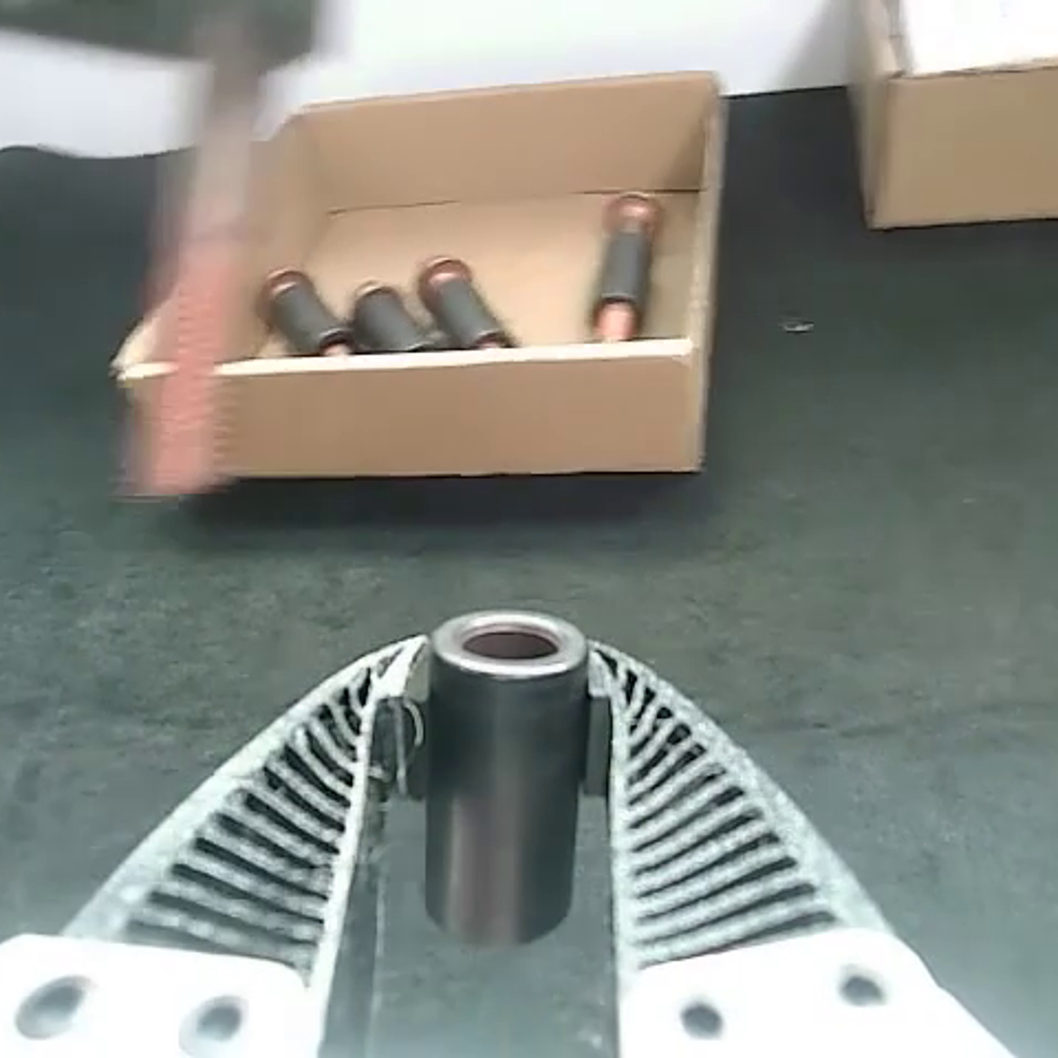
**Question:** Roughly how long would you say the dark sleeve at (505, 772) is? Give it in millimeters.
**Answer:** 40 mm.

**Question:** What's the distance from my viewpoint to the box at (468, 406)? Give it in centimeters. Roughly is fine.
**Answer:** 26 cm.

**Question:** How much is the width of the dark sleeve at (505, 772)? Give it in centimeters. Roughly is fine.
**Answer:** 2 cm.

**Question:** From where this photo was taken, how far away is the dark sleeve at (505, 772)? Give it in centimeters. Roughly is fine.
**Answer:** 11 cm.

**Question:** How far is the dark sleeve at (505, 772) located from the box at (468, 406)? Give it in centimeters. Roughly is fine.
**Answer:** 16 cm.

